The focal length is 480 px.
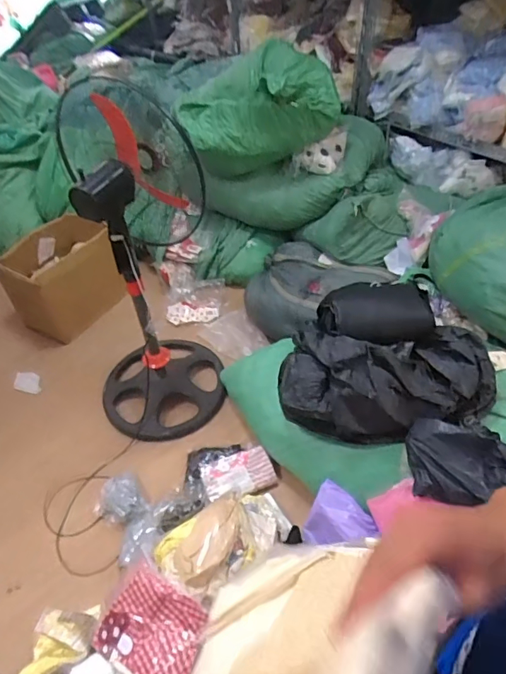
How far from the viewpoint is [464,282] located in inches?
59.45

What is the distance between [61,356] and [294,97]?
140.5 cm

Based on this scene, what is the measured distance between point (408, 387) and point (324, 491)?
372 millimetres

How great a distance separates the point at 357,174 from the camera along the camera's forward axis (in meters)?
2.14

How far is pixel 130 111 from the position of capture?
2.52m

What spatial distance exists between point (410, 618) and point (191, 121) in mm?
1925

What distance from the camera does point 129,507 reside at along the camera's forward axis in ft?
4.72

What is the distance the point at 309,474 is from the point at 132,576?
1.820ft

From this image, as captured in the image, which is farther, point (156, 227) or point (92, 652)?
point (156, 227)

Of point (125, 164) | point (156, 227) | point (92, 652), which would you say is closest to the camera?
point (92, 652)

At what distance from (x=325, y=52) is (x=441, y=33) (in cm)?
58.4

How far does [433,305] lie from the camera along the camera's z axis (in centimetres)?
166.5

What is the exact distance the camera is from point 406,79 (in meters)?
2.21

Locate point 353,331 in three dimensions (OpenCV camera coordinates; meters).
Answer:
(0.295, -0.016, 1.414)

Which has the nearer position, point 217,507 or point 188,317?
point 217,507

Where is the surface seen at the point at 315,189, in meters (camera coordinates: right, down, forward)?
(0.264, -0.619, 2.013)

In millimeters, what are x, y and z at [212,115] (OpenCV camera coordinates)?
(-158, -873, 1886)

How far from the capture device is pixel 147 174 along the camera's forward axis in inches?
53.23

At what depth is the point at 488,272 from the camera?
4.836ft

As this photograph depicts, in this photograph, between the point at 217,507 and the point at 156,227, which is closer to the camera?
the point at 217,507

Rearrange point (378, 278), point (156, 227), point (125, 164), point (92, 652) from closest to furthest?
point (92, 652)
point (125, 164)
point (378, 278)
point (156, 227)

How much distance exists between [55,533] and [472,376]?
1.34 meters

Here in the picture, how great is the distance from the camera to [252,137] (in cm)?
191.0
